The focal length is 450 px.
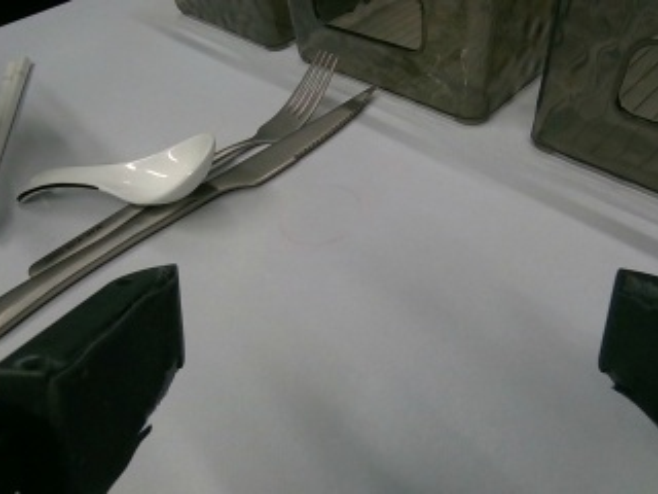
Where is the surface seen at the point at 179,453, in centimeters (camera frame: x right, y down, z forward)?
(-4.9, 6.8, 14.8)

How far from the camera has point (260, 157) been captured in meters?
0.24

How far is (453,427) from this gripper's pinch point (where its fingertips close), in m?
0.06

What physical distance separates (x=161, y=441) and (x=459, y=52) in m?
0.21

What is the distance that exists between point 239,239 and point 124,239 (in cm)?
5.6

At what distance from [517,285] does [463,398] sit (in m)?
0.05

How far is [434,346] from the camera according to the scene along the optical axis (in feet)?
0.51

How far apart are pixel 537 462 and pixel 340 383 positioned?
0.07 metres

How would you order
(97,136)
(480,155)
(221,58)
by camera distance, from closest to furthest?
(480,155), (97,136), (221,58)

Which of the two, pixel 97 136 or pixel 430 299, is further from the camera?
pixel 97 136

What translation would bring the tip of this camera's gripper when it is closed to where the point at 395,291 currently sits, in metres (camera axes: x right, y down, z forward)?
(0.013, 0.011, 0.062)

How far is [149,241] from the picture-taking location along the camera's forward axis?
0.714 ft

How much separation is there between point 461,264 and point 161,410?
0.407 ft

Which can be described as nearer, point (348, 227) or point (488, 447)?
point (488, 447)

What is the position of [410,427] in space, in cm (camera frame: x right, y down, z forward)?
(2.6, 5.7, 14.0)

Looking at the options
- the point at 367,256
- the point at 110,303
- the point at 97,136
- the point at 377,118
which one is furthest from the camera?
the point at 97,136

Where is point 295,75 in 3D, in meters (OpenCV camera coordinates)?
(-0.022, -0.115, 0.299)

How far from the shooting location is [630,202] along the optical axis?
182mm

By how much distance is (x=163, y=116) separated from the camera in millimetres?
293

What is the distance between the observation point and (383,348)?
15.9 centimetres

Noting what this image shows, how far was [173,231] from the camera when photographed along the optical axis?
219mm

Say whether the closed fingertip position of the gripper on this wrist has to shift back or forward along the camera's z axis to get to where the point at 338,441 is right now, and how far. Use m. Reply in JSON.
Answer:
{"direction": "forward", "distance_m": 0.030}

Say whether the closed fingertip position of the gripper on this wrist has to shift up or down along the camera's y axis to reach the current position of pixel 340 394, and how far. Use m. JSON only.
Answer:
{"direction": "down", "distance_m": 0.043}

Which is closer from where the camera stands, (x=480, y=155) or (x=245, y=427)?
(x=245, y=427)

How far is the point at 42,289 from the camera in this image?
0.662 feet

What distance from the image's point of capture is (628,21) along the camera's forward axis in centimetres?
15.4

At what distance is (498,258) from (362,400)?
3.06 inches
